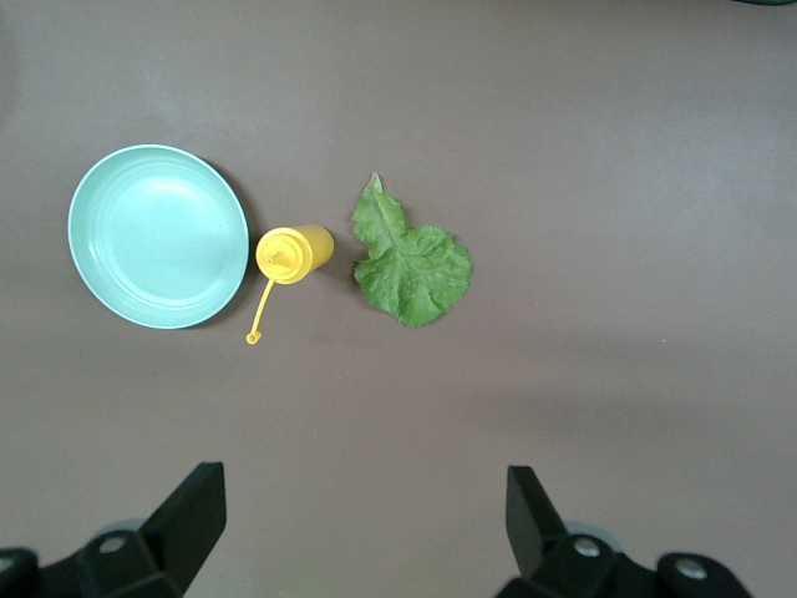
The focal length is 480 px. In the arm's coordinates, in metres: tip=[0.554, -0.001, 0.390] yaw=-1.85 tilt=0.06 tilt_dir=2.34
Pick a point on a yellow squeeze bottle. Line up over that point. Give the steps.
Yellow squeeze bottle: pixel (289, 252)
Where the gripper would land: (397, 299)
Error right in the picture: about -0.083 m
Error up in the picture: about 0.062 m
Picture right, in the arm's axes = (cos(yaw), sin(yaw)) = (cos(-1.85), sin(-1.85)) = (-0.276, -0.961)
Picture up, in the arm's axes = (-sin(yaw), cos(yaw)) = (0.961, -0.276)
Move = error right * picture right + error up * picture up = -0.083 * (-0.276, -0.961) + 0.062 * (0.961, -0.276) = (0.082, 0.063) m
Goal = tip + move = (0.554, -0.001) + (0.082, 0.063) = (0.636, 0.062) m
Length of the move = sqrt(0.082^2 + 0.063^2) = 0.103 m
Lined up already (within 0.02 m)? 0.103 >= 0.02, so no
